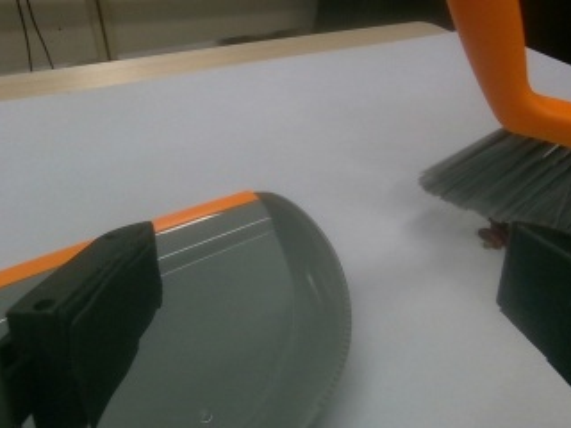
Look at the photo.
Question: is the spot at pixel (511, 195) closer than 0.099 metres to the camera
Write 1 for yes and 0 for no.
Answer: 0

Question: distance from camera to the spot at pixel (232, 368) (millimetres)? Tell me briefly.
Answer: The camera is separated from the spot at pixel (232, 368) by 173 millimetres.

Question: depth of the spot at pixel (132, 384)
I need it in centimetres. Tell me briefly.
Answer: Looking through the camera, the spot at pixel (132, 384) is about 16.2 centimetres away.

